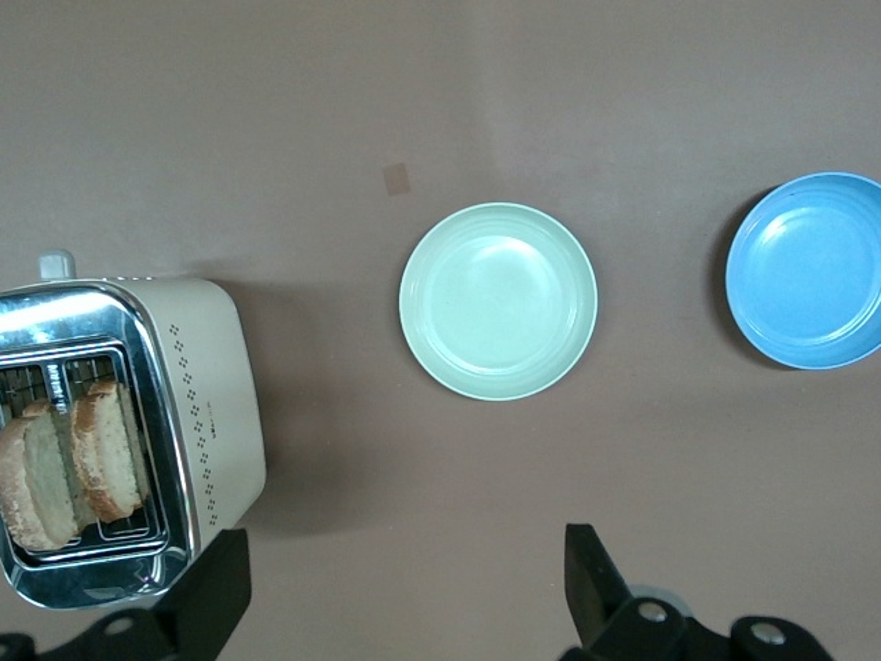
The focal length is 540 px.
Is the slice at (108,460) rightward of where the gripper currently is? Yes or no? no
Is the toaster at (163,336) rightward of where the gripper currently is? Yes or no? no
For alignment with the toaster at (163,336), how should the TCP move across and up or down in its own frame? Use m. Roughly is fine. left: 0.20; up: 0.04
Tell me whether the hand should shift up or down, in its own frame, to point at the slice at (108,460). down
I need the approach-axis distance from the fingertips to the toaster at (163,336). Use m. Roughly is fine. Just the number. 0.24
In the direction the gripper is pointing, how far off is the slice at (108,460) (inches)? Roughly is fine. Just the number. 8
